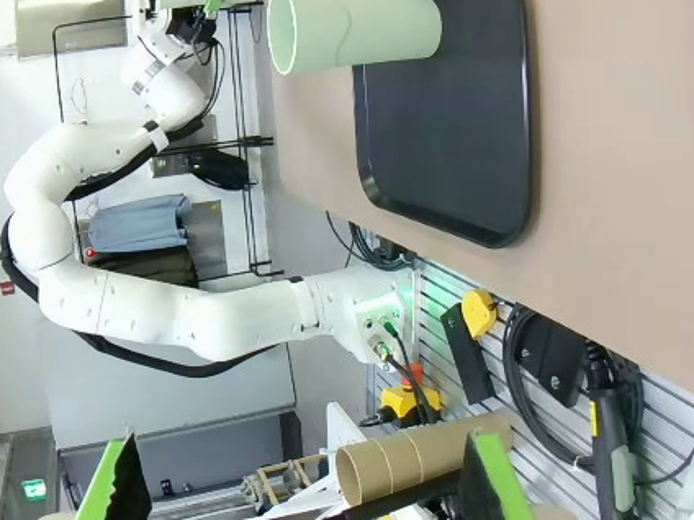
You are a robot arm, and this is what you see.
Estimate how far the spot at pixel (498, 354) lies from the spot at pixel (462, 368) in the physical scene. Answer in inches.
3.2 inches
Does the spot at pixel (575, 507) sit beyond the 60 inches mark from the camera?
no
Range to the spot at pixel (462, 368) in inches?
34.8 inches
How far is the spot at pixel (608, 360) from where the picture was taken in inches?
23.4 inches
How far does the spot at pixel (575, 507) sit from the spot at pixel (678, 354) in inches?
16.5 inches
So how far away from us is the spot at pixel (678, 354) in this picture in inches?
14.3 inches
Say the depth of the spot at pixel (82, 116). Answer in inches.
154.2 inches
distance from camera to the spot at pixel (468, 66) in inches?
21.0 inches
